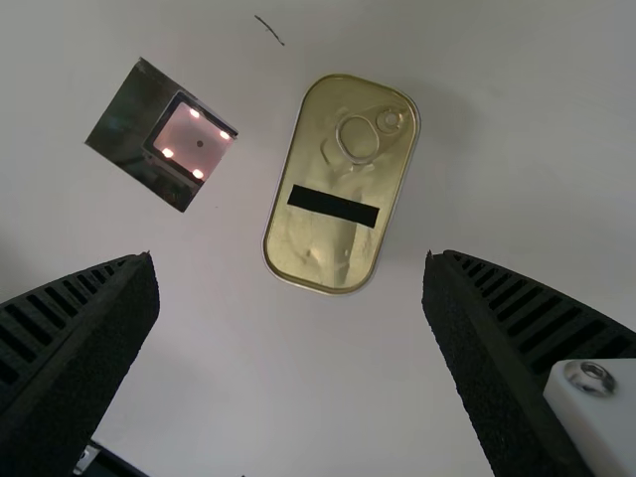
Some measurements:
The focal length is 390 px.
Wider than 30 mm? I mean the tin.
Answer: Yes.
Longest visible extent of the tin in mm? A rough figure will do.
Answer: It measures roughly 100 mm.
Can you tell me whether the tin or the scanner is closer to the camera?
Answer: The tin is in front.
